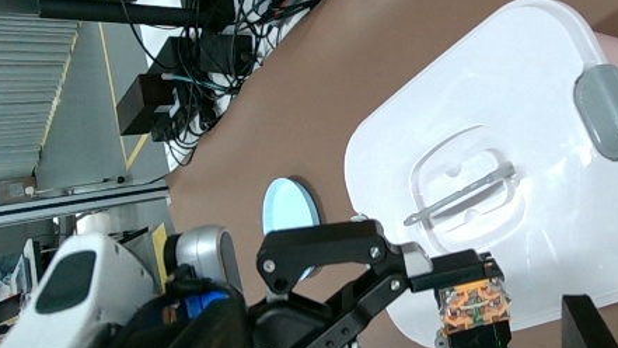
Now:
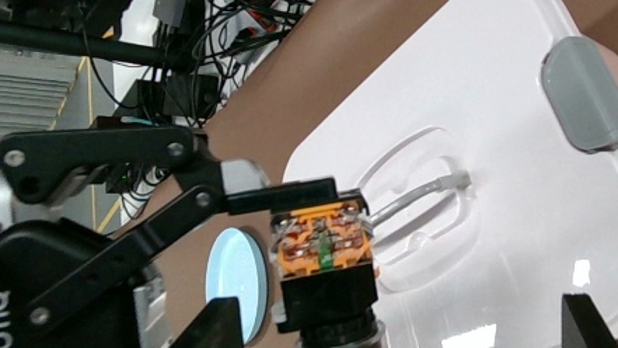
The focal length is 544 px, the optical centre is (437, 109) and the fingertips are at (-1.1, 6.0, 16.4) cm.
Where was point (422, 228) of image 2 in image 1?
[475, 206]
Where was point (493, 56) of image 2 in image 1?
[532, 72]
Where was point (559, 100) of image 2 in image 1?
[589, 116]
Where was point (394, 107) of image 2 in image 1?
[445, 104]
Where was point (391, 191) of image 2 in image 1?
[446, 174]
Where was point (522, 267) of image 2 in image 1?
[560, 241]
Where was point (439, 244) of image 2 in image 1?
[489, 219]
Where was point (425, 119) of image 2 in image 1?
[472, 118]
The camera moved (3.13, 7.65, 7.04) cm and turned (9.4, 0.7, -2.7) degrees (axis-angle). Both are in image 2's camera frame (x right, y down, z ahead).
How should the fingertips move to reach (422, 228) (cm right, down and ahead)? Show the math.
Match in image 1: (475, 206)
Lens distortion: small
Corrected for the turn = (475, 206) rotated by (-9.4, -0.7, 2.7) degrees = (463, 303)
Parallax in y = 303 - 228 = 75 px
Pixels from centre = 303 - 109 = 194 px
Depth = (focal length * move down - pixels from centre * move ahead) / parallax = (544 * 7.65 - 194 * 7.04) / 75 = (4161.6 - 1365.76) / 75 = 2795.84 / 75 = 37.3 cm
Right of the camera = (x - centre x) * depth / focal length = (422 - 437) * 37.3 / 544 = -1.0 cm
Down from the camera = (y - centre y) * depth / focal length = (228 - 109) * 37.3 / 544 = 8.2 cm
From the fingertips = (right, down, depth) - fingertips = (-1.0, 8.2, 37.3) - (-1.1, 6.0, 16.4) = (0.1, 2.2, 20.9) cm
Would the fingertips close on that exact spot? no
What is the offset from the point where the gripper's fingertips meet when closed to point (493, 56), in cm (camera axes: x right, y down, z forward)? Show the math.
Match in image 1: (532, 72)
Lens distortion: small
Corrected for the turn = (532, 72) rotated by (-9.4, -0.7, 2.7) degrees = (525, 166)
Parallax in y = 166 - 56 = 110 px
Pixels from centre = 166 - 109 = 57 px
Depth = (focal length * move down - pixels from centre * move ahead) / parallax = (544 * 7.65 - 57 * 7.04) / 110 = (4161.6 - 401.28) / 110 = 3760.32 / 110 = 34.2 cm
Right of the camera = (x - centre x) * depth / focal length = (493 - 437) * 34.2 / 544 = 3.5 cm
Down from the camera = (y - centre y) * depth / focal length = (56 - 109) * 34.2 / 544 = -3.3 cm
From the fingertips = (right, down, depth) - fingertips = (3.5, -3.3, 34.2) - (-1.1, 6.0, 16.4) = (4.6, -9.3, 17.8) cm
Would the fingertips close on that exact spot? no
